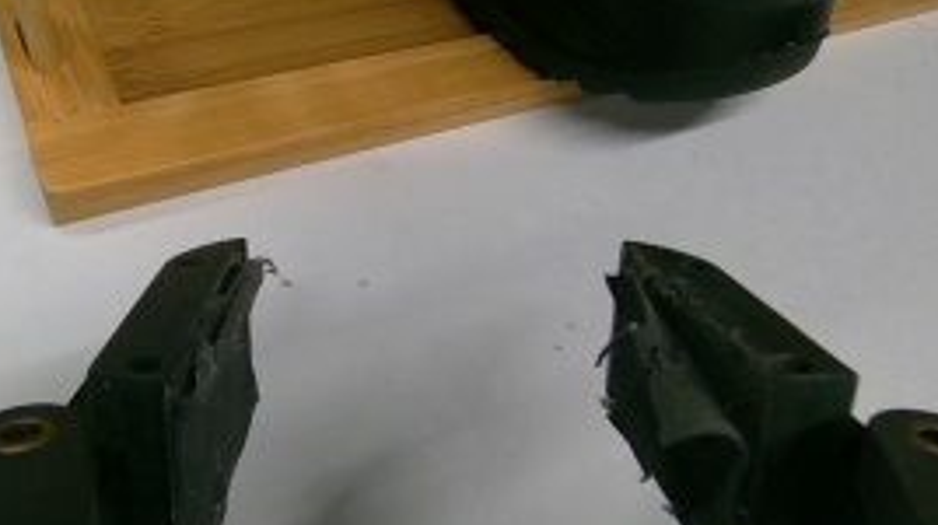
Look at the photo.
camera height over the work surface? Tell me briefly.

The lens's height over the work surface is 5.2 inches.

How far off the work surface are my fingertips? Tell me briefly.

The fingertips are 1.4 inches off the work surface.

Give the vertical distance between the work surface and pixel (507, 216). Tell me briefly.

Measured up from the work surface, pixel (507, 216) is at 0.0 inches.

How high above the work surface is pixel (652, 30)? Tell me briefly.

Measured up from the work surface, pixel (652, 30) is at 1.3 inches.

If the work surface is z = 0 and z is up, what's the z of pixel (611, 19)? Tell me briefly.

Pixel (611, 19) is 1.3 inches above the work surface.

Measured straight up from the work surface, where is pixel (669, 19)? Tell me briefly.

Relative to the work surface, the height of pixel (669, 19) is 1.5 inches.

